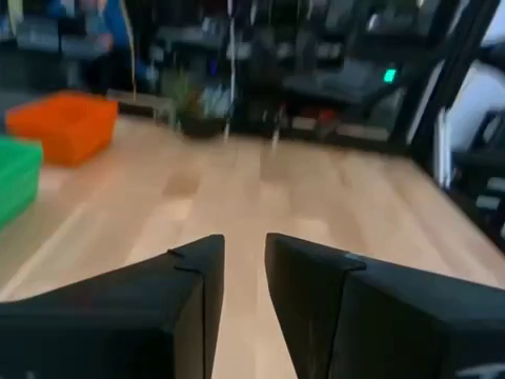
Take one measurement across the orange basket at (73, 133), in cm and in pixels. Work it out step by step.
Physical span ≈ 17.1 cm
Edges: (7, 128), (113, 128)
Apparent span = 113 - 7 = 106 px
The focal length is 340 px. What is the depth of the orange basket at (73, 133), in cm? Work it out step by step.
Distance = focal length * physical span / apparent span = 340 * 17.1 / 106 = 54.8 cm
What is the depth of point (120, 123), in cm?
75.8
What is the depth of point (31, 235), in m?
0.390
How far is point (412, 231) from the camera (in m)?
0.496
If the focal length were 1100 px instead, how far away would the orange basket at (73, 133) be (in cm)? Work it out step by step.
Distance = focal length * physical span / apparent span = 1100 * 17.1 / 106 = 177.5 cm
